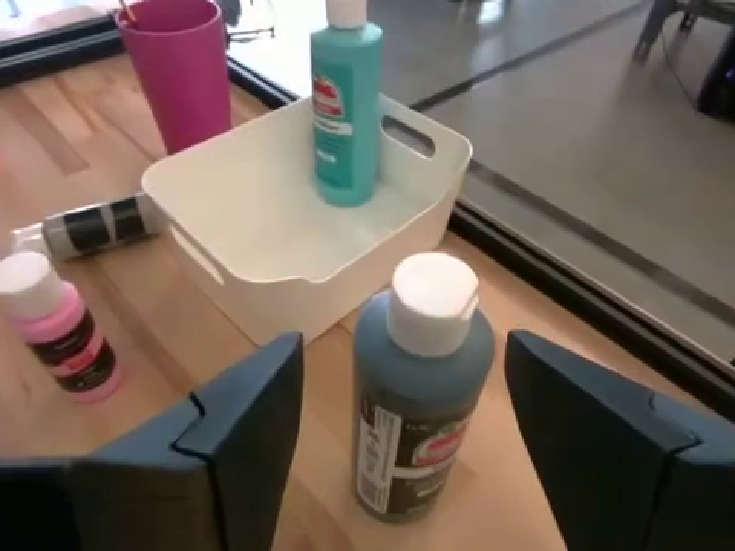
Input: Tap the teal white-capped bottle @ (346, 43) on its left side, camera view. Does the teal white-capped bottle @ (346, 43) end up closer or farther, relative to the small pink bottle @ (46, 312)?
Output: Farther.
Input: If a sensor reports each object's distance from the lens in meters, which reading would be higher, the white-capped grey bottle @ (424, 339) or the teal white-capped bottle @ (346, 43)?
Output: The teal white-capped bottle.
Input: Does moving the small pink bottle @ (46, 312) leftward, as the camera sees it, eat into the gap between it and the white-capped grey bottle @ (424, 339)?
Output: No.
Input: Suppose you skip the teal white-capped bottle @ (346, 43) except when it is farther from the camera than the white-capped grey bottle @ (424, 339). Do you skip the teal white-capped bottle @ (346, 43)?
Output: No.
